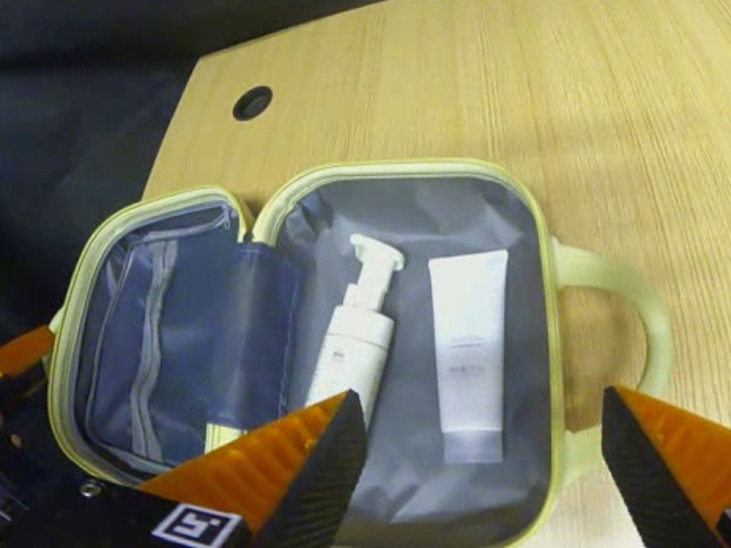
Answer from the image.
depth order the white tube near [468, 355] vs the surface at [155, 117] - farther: the surface at [155, 117]
